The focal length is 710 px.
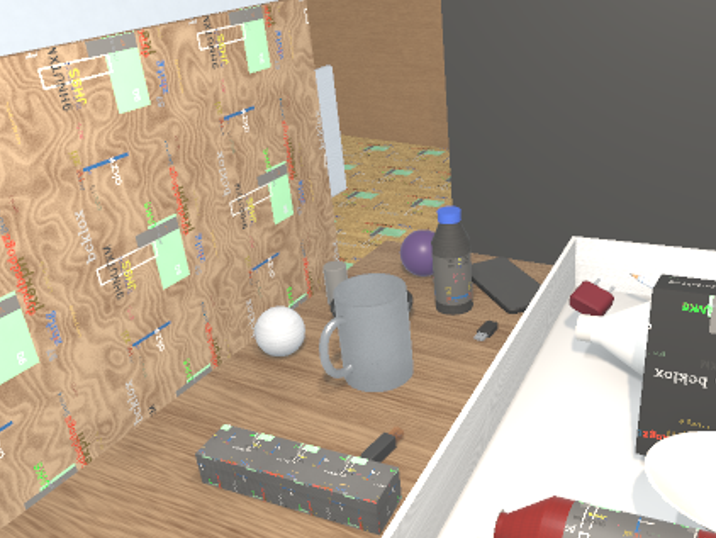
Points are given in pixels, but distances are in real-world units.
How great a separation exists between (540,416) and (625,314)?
0.144m

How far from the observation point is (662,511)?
597mm

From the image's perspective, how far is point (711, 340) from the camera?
23.29 inches

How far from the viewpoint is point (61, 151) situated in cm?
79.6

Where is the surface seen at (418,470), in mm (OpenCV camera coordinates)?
(58, 193, 682)

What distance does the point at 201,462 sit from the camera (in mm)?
689

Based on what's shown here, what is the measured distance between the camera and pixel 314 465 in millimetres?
650

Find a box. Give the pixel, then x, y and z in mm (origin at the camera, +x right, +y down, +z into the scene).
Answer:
[301,477], at (-50, 185, 638)

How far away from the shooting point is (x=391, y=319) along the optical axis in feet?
2.533

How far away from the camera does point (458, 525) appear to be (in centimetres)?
61.1

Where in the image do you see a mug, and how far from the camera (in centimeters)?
(370, 333), 77.3 centimeters

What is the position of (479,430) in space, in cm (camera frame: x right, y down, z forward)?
(11.5, 15.2, 67.0)

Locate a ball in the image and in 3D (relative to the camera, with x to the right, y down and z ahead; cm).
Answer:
[279, 331], at (-9.4, 7.5, 86.2)

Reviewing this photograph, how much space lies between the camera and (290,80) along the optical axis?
1100 millimetres
